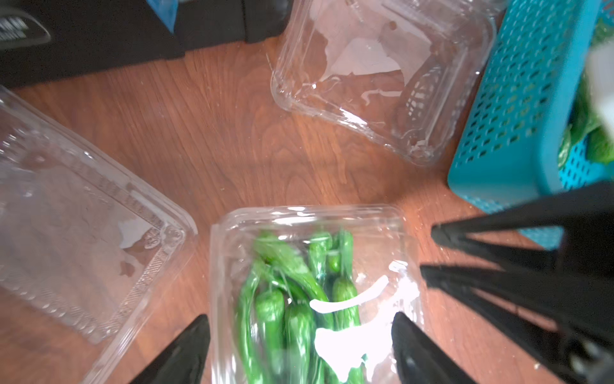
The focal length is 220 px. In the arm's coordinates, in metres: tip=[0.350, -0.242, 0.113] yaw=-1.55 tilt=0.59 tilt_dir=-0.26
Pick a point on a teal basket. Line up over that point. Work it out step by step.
Teal basket: pixel (515, 100)
Where the gripper would land: (288, 276)
Gap right in the picture ~ 0.185 m
Gap up in the picture ~ 0.130 m
Picture right, in the arm's axes = (cos(yaw), sin(yaw)) = (cos(-1.55), sin(-1.55)) = (0.021, -1.000)
Picture up, in the arm's axes = (-sin(yaw), cos(yaw)) = (1.000, 0.021)
Move = gap right * picture right + gap up * picture up = 0.185 * (0.021, -1.000) + 0.130 * (1.000, 0.021) = (0.134, -0.182) m
New position = tip + move = (0.350, -0.242) + (0.134, -0.182) = (0.484, -0.424) m
Distance to move = sqrt(0.134**2 + (-0.182)**2) = 0.226 m
Lined up before the move (within 0.02 m)? 0.226 >= 0.02, so no
